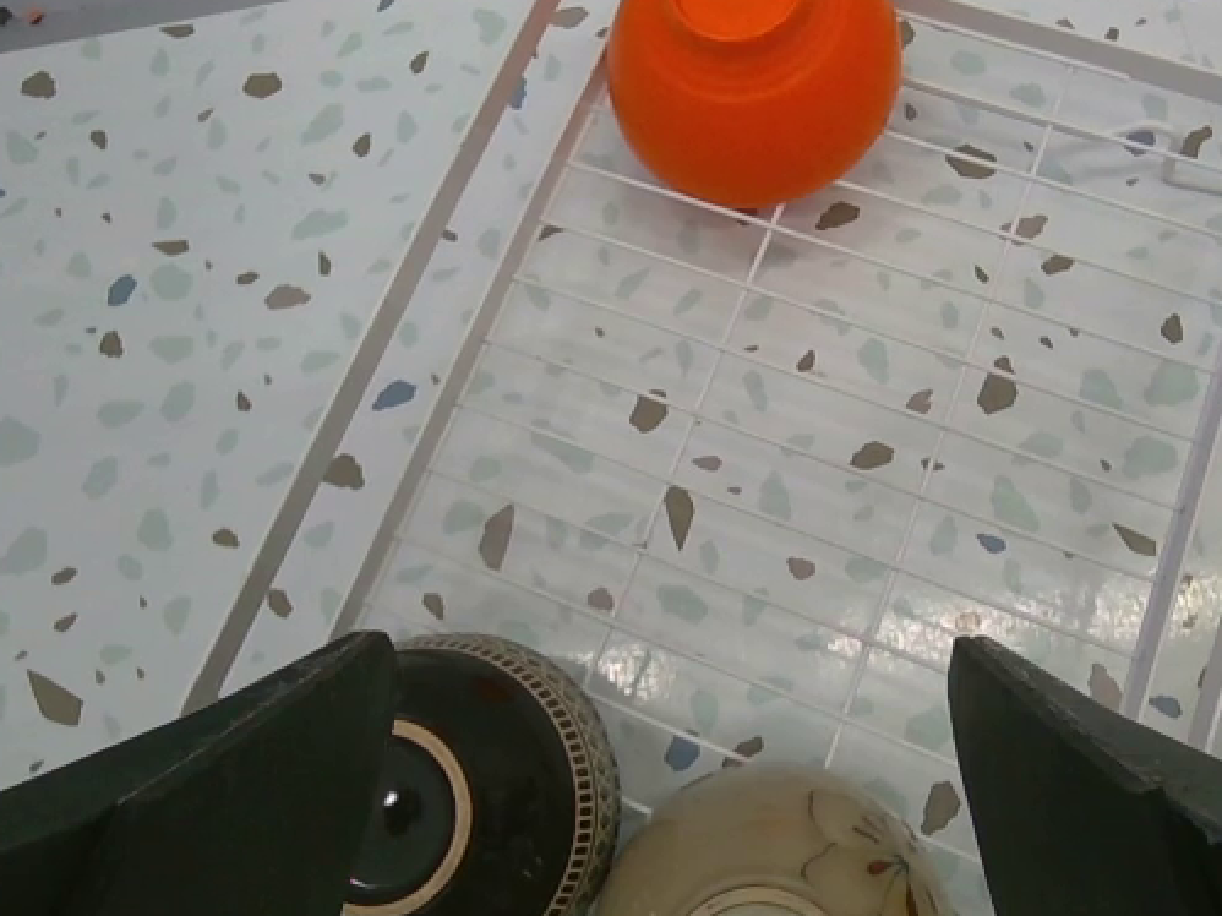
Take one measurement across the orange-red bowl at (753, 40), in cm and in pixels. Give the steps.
Physical size ≈ 10.5 cm
Edge pixels: (610, 91), (895, 20)
Size in the image = sqrt((895 - 610)^2 + (91 - 20)^2) = 294 px
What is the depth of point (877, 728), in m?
0.351
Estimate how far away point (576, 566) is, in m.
0.377
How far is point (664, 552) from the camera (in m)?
0.375
